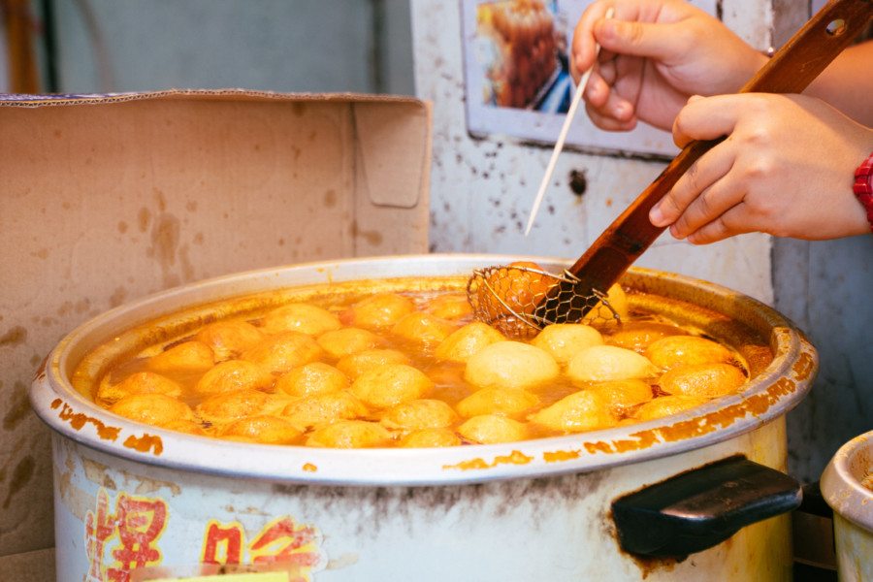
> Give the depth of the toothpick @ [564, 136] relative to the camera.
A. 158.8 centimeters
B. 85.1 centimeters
B
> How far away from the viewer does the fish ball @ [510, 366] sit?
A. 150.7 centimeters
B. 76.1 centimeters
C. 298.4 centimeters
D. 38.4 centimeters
B
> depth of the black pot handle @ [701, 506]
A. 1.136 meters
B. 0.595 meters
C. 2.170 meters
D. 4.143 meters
B
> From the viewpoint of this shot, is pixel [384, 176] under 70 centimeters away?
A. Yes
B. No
B
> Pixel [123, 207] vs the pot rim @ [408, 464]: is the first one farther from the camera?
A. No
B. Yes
B
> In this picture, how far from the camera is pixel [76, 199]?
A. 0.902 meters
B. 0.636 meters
A
